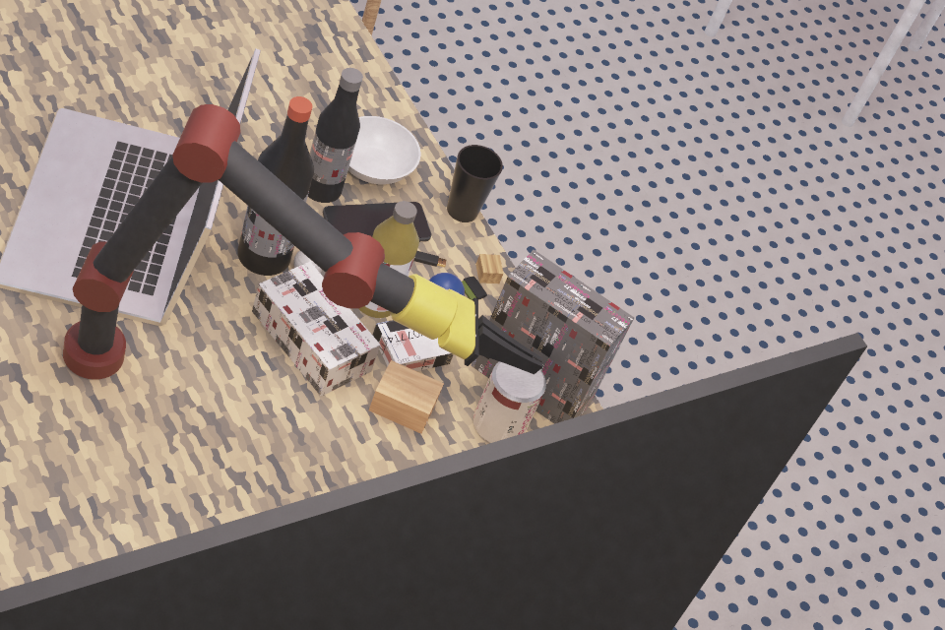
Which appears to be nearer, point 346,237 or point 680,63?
point 346,237

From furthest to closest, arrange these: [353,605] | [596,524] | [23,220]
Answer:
[23,220] → [596,524] → [353,605]

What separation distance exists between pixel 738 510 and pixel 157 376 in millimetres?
772

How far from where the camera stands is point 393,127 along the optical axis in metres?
2.654

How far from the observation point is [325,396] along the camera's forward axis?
2.353 metres

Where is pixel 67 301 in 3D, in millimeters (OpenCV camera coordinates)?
(-539, -18, 2336)

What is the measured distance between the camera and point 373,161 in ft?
8.665

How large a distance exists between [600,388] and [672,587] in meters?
1.048

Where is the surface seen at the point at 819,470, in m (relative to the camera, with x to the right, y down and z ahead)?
(0.660, 0.295, 3.340)

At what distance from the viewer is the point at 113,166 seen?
98.24 inches

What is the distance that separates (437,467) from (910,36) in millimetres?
2900

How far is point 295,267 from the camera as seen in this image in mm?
2454

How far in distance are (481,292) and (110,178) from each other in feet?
1.807

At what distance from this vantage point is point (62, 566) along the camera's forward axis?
6.891 ft

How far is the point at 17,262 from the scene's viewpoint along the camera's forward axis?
2.350m

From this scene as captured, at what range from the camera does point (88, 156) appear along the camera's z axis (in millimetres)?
2497
